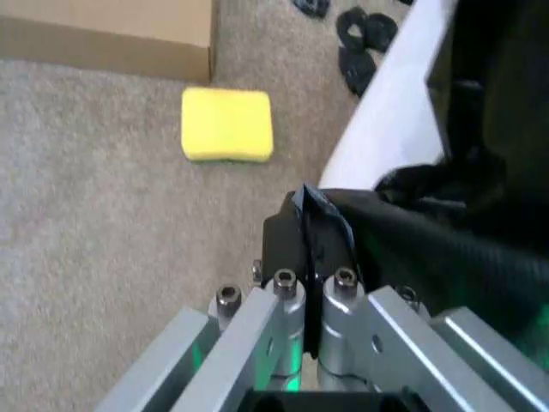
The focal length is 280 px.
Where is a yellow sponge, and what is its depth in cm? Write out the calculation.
Pixel: (227, 124)
Endpoints: (181, 123), (271, 125)
Size in pixels = √((271 - 181)² + (125 - 123)²) = 90 px
Physical size ≈ 11.3 cm
Distance = focal length × physical size / size in pixels = 280 × 11.3 / 90 = 35.2 cm
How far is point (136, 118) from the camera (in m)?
0.348
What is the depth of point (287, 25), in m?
0.429
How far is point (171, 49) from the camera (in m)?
0.331
